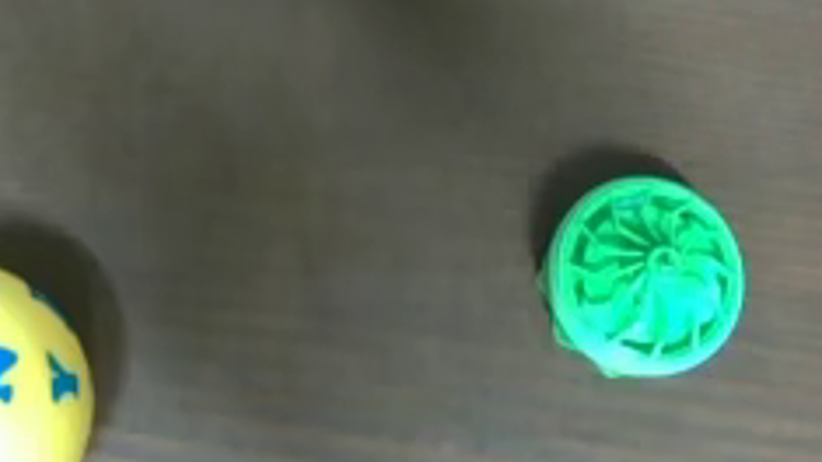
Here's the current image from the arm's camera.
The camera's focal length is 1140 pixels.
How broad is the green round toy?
approximately 2.0in
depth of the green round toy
approximately 11.6in
